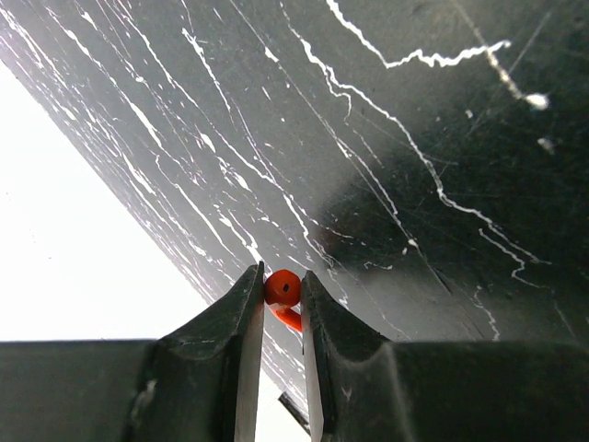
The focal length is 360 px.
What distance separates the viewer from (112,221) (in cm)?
55.5

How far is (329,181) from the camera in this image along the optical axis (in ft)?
0.340

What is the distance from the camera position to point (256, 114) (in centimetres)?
10.9

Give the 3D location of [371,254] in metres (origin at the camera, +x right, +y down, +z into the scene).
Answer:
(0.026, 0.010, 0.112)

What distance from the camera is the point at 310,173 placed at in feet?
0.355

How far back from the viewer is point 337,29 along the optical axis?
69 mm

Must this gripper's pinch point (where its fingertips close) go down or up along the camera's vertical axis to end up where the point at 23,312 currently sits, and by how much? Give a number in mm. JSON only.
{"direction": "down", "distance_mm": 105}

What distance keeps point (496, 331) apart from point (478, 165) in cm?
4.9

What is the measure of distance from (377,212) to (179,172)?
0.477 feet

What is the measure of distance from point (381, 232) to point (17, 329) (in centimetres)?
57.7

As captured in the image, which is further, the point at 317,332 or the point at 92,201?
the point at 92,201

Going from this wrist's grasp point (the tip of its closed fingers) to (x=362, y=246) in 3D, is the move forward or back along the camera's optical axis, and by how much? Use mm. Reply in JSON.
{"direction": "back", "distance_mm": 36}

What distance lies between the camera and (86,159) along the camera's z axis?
524 mm

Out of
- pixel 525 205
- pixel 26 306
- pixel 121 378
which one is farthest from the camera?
pixel 26 306

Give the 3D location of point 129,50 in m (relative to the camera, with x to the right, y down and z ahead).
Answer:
(-0.067, -0.073, 0.150)

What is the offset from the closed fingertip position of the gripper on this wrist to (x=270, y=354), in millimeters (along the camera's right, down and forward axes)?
(-18, 131, 262)

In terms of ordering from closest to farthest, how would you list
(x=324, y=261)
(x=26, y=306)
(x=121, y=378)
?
(x=121, y=378)
(x=324, y=261)
(x=26, y=306)

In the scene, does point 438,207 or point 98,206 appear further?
point 98,206

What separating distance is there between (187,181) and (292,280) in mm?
105

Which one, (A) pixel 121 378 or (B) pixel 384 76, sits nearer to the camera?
(A) pixel 121 378

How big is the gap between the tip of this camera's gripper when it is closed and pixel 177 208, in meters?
0.157

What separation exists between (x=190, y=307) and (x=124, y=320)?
97 mm

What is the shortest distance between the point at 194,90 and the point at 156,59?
23 millimetres

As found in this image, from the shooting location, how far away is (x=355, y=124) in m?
0.082

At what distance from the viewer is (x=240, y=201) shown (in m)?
0.166

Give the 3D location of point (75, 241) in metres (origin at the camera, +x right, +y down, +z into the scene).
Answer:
(-0.316, 0.027, 0.534)

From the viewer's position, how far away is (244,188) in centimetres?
15.3
